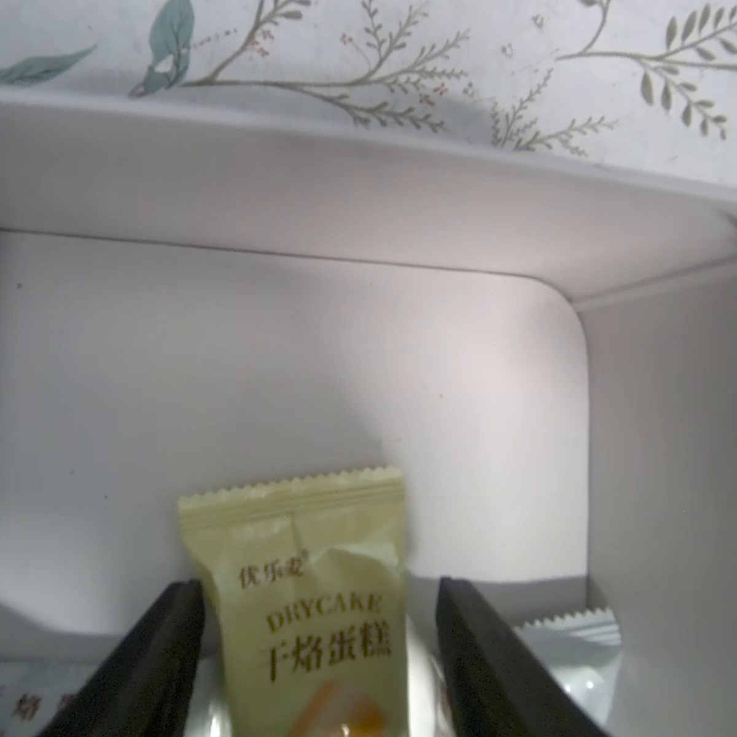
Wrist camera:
From the camera's view, a person staring at the white packet at x=574, y=643 hears 'look at the pale yellow packet at x=296, y=548'. Which way do they turn, right or left? Answer: Left.
Facing the camera, which way do I nudge the pale yellow packet at x=296, y=548 so it gets nearer the white packet at x=574, y=643, my right or left? Answer: Left.
To tow the white storage box at x=189, y=300 further from the centre of the photo, which side of it should the rope be tied to, left or right? Answer: Left.
